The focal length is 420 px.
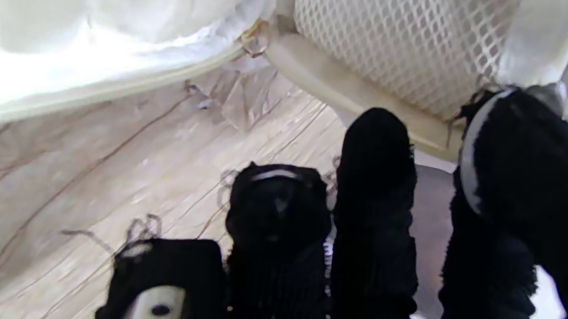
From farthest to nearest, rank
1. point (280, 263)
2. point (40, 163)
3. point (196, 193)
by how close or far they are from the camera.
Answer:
point (196, 193)
point (40, 163)
point (280, 263)

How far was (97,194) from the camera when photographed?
0.183m

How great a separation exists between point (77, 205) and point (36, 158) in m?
0.037

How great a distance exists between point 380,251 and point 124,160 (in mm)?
124

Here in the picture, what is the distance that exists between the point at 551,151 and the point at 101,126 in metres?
0.144

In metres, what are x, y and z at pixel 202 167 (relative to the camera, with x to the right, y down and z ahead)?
(-0.043, 0.005, 0.237)

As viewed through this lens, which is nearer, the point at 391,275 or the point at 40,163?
the point at 391,275

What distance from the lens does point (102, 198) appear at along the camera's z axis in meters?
0.187

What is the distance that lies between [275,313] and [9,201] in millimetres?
115

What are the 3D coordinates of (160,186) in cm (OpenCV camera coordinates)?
(-6.0, 1.4, 21.7)

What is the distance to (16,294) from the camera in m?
0.191

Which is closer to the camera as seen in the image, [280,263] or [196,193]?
[280,263]

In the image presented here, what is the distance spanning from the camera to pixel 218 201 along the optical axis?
28.0cm

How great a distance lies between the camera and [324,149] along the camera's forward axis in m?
0.373

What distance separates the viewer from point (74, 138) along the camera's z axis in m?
0.154

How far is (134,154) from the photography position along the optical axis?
0.606 feet

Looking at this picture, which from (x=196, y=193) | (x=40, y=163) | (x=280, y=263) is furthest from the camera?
(x=196, y=193)

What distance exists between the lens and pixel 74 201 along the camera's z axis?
176 millimetres

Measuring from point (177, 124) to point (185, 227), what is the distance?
3.89 inches

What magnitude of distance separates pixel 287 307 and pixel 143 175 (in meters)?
0.135

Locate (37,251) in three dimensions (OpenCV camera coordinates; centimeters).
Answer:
(-9.8, 3.8, 18.0)

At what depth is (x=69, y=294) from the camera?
0.726 ft

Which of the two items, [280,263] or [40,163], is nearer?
[280,263]
